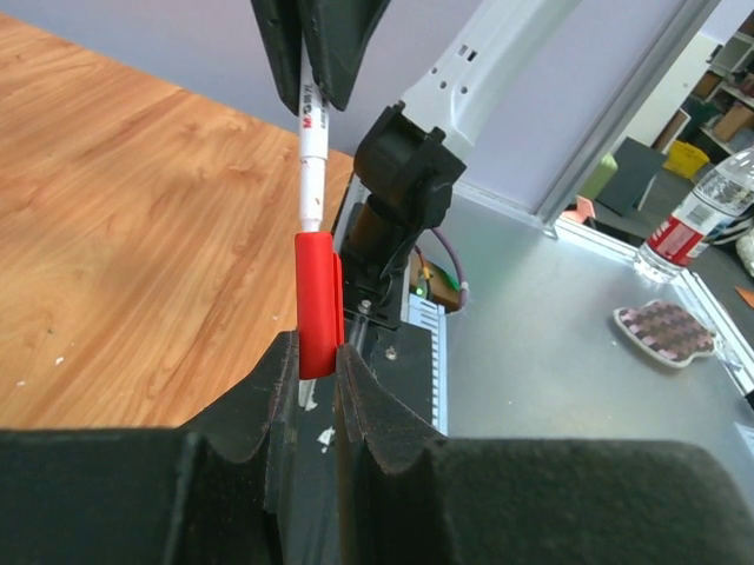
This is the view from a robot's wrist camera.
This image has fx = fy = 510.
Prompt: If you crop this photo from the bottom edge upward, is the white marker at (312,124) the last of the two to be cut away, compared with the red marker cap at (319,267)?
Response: yes

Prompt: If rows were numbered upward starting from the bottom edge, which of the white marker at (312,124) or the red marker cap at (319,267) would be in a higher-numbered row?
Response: the white marker

